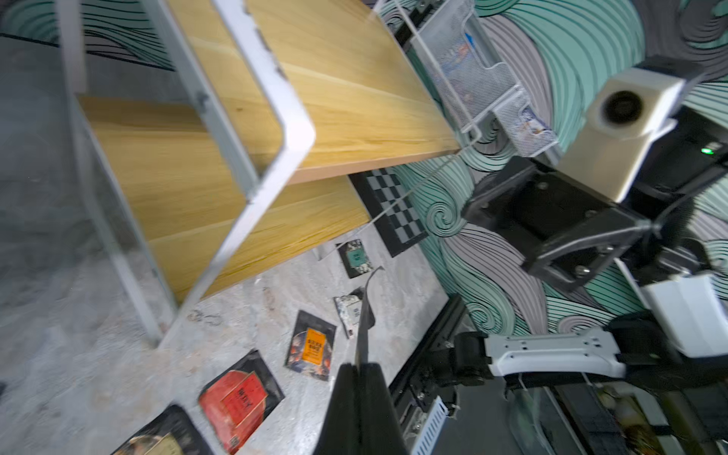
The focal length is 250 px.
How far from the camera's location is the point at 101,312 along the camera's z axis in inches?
11.35

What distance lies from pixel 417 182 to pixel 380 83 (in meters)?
0.66

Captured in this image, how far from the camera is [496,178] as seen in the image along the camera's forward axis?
223mm

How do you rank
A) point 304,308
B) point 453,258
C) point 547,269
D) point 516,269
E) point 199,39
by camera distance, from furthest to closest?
point 453,258 → point 516,269 → point 304,308 → point 547,269 → point 199,39

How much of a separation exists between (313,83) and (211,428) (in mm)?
373

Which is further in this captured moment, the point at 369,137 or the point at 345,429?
the point at 369,137

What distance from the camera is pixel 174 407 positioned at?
291 millimetres

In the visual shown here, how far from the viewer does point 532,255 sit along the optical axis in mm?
172

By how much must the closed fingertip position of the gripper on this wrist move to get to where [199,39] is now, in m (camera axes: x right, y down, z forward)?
(-0.062, -0.120, 0.004)

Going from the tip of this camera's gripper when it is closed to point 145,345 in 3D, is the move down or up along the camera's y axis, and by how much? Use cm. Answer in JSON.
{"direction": "down", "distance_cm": 7.5}

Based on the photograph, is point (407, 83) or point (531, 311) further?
point (531, 311)

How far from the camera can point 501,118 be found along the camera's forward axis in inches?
24.76

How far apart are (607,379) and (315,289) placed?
52.6 cm

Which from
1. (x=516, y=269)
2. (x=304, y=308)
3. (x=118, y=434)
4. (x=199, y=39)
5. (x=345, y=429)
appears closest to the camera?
(x=345, y=429)

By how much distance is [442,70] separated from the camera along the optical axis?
67.0 centimetres

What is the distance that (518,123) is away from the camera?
0.62 metres

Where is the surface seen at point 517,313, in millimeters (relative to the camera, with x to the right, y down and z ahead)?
(481, 232, 775)

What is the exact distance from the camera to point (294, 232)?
303 millimetres

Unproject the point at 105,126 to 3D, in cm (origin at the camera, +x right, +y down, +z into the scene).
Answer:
(-22.2, -8.7, 22.3)

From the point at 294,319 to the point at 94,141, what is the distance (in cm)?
32.7

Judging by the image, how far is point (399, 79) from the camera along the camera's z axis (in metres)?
0.26

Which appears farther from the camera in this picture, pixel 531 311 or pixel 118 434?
pixel 531 311

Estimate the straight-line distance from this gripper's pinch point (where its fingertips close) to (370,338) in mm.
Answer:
457

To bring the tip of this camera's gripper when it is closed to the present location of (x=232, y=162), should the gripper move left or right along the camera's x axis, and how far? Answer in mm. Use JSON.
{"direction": "left", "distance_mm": 47}

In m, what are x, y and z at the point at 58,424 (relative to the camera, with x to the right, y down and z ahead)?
(-0.283, 0.169, 0.238)

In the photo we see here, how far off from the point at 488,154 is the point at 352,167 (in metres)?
0.72

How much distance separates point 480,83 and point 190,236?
2.295ft
